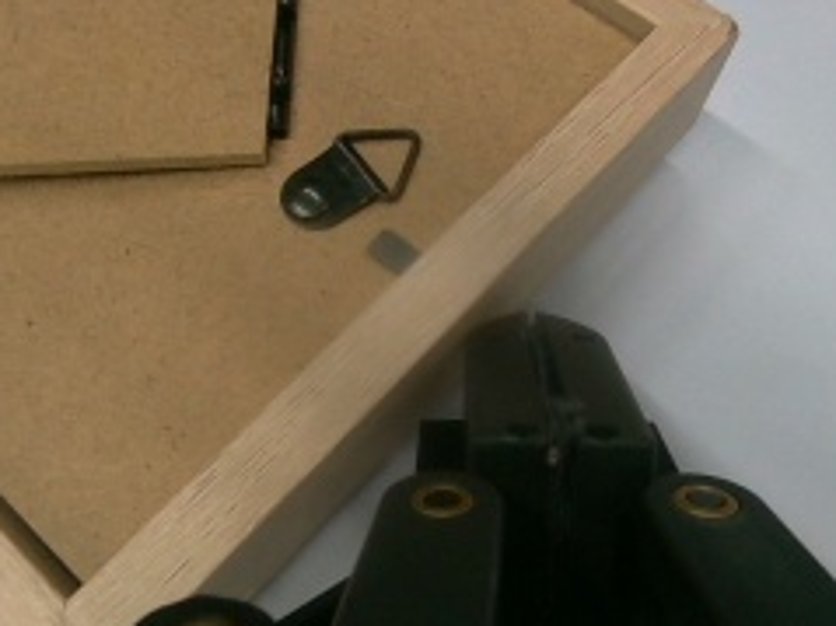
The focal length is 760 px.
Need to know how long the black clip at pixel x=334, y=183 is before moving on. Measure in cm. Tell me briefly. Maybe 1.9 cm.
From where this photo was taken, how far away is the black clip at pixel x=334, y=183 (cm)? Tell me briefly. Somewhere near 10.1 cm.
